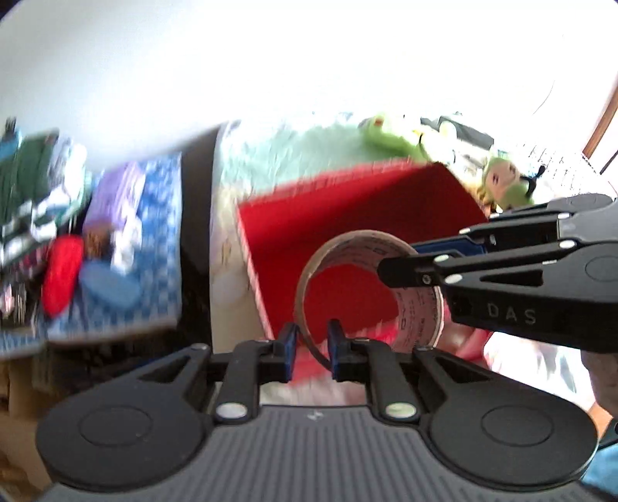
Nearer to camera: the point at <246, 370>, or the open red box located at <348, 201>?
[a] the open red box located at <348, 201>
[b] the point at <246, 370>

[b]

Nearer to camera: the point at <489, 83>, or the point at <81, 204>?
[a] the point at <489, 83>
[b] the point at <81, 204>

[b]

Nearer to camera: the point at <156, 306>, or the point at <418, 136>?
[a] the point at <156, 306>
[b] the point at <418, 136>

[a]

Nearer to camera: the point at <290, 69>, or the point at <299, 387>?
[a] the point at <290, 69>
[b] the point at <299, 387>

[b]

The point at <290, 69> is how far from the point at <156, 306>?
[a] 11.6 inches
[b] 22.5 inches

[b]

